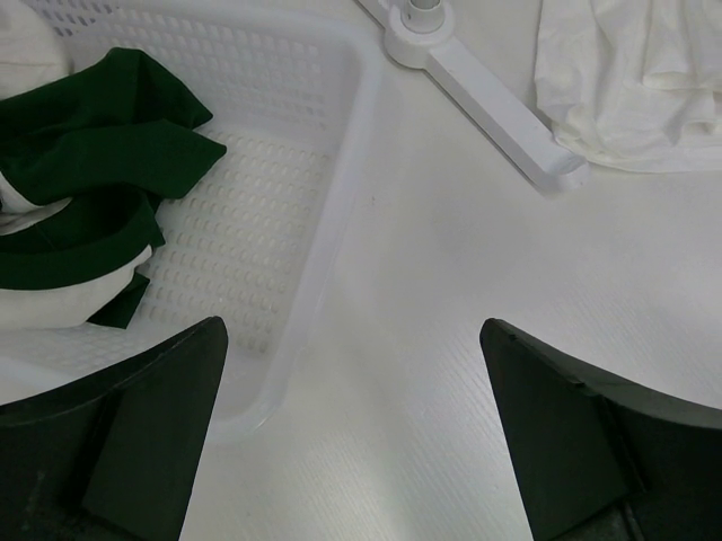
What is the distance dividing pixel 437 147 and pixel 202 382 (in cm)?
29.5

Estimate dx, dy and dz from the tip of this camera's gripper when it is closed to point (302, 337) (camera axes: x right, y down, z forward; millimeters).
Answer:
(-30, 15, 88)

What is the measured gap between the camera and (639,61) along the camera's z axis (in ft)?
1.191

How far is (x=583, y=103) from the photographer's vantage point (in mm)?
359

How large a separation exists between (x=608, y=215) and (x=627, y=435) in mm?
316

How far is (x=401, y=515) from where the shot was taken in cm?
30.8

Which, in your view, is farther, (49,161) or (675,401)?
(49,161)

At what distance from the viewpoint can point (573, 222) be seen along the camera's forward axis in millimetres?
342

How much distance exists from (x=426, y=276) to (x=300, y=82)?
0.566 ft

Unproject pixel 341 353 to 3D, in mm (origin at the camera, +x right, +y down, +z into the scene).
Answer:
(-16, 60, 336)

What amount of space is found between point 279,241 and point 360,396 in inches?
5.39

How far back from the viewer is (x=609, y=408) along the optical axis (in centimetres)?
7.7

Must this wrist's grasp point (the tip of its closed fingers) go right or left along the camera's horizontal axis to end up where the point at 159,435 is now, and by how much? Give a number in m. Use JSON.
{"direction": "left", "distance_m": 0.044}

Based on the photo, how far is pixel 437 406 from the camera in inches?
12.66

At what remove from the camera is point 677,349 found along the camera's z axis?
0.315 metres

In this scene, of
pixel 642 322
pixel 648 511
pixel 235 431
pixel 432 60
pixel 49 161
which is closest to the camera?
pixel 648 511

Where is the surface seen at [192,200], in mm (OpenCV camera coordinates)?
(-142, -62, 366)

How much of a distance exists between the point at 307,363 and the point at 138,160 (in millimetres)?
191

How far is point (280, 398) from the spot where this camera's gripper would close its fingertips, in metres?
0.103

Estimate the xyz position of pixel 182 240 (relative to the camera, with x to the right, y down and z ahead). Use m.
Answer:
(-0.148, -0.028, 0.359)

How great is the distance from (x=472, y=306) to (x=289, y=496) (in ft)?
0.638

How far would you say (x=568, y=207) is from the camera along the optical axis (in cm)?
34.4

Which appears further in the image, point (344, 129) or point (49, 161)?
point (49, 161)

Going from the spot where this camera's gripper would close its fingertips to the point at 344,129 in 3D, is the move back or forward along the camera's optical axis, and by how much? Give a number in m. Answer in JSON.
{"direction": "forward", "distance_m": 0.115}

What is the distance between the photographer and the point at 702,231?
13.06 inches

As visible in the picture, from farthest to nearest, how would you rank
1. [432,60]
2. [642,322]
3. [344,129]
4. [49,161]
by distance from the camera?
1. [432,60]
2. [642,322]
3. [49,161]
4. [344,129]
